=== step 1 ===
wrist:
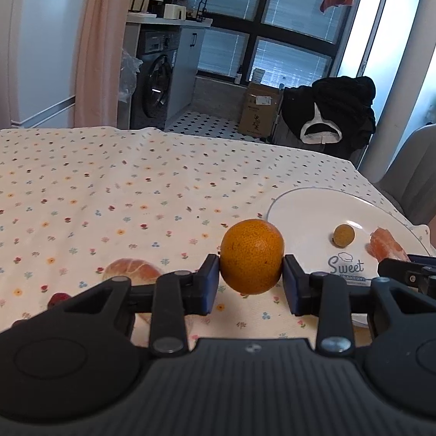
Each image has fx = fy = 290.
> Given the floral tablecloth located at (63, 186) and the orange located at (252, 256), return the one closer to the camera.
the orange
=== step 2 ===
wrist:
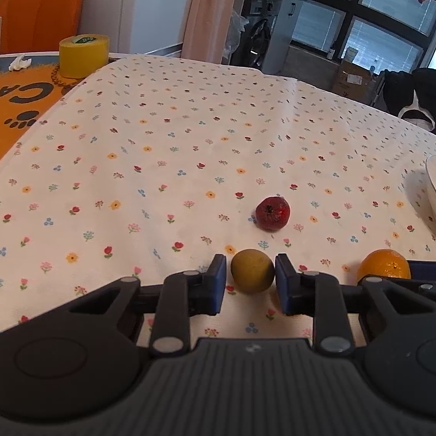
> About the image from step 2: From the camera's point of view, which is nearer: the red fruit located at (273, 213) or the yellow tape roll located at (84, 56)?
the red fruit
